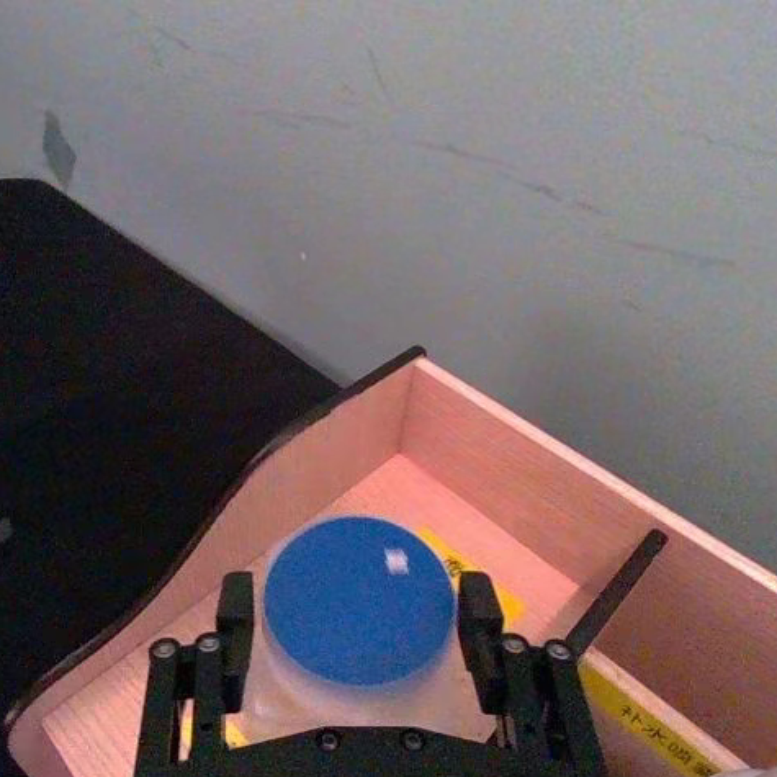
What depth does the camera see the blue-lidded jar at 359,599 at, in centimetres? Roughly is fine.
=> 15cm, roughly.
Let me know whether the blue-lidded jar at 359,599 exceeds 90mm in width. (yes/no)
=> no
